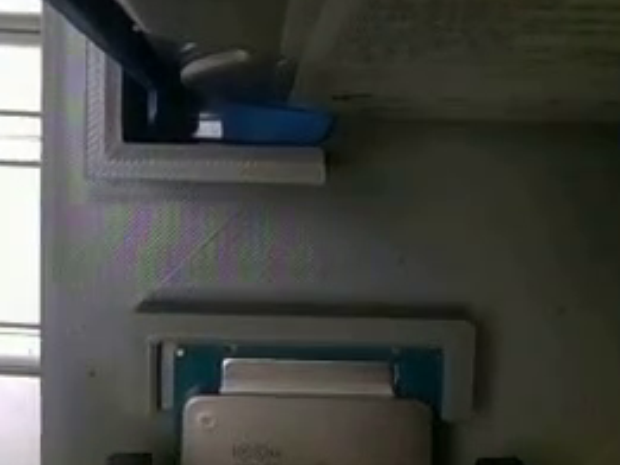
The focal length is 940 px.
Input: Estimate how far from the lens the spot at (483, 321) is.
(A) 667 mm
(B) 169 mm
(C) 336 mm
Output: B
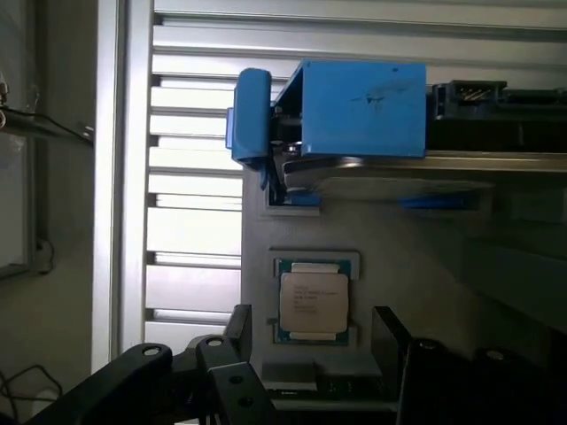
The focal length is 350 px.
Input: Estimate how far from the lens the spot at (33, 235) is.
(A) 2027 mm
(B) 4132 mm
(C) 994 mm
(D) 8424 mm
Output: C
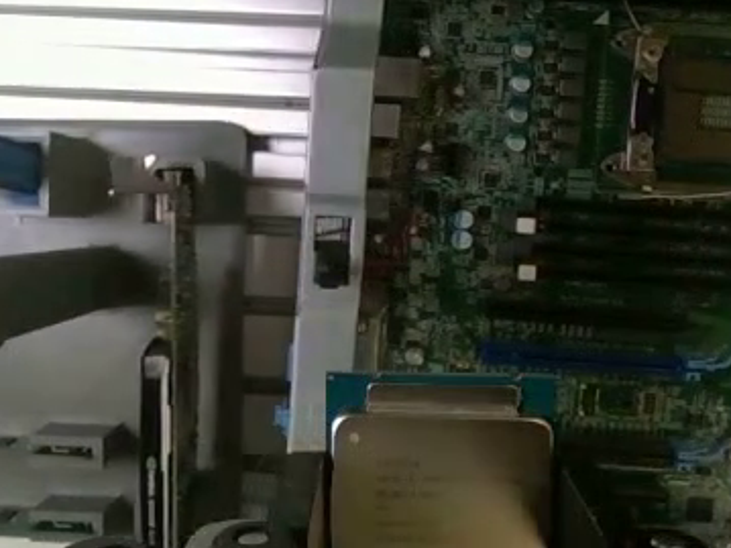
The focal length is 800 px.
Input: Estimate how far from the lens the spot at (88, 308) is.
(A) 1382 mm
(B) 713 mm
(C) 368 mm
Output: C
